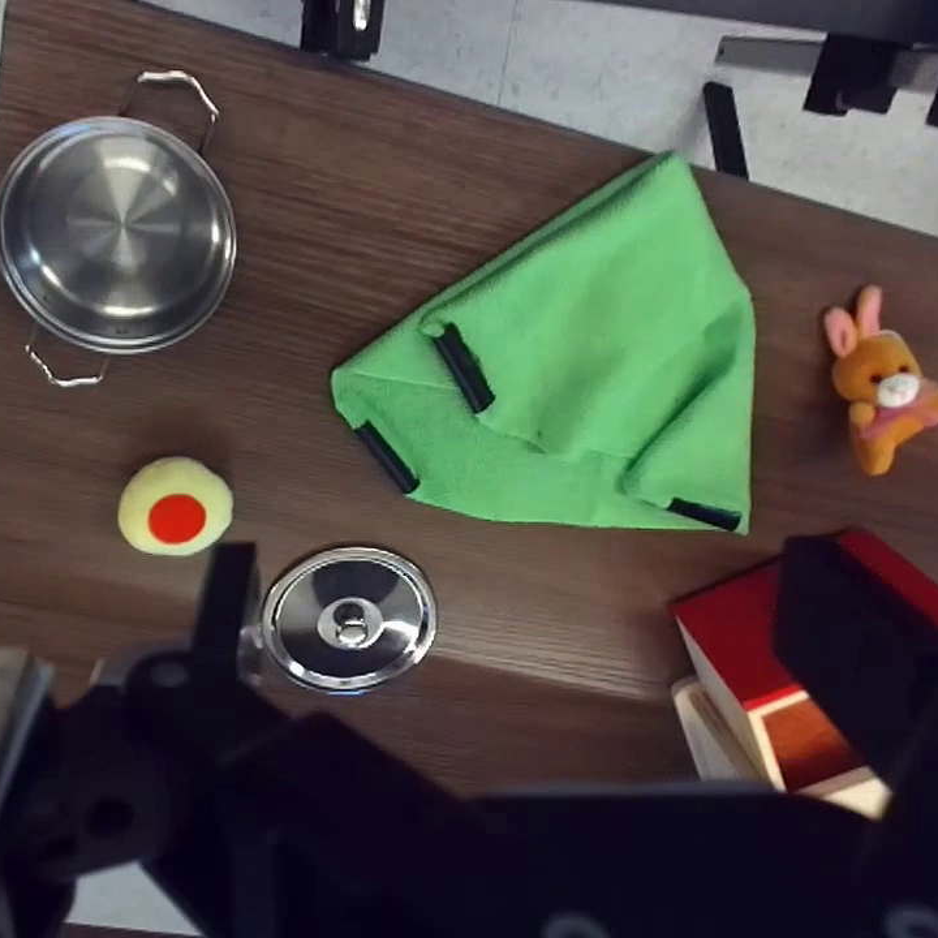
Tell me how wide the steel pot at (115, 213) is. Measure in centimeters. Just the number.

10.0

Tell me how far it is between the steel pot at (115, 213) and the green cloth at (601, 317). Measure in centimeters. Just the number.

22.8

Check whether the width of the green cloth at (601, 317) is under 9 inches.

yep

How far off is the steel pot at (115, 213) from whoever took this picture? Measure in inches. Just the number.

16.3

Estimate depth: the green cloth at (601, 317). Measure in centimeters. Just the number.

45.7

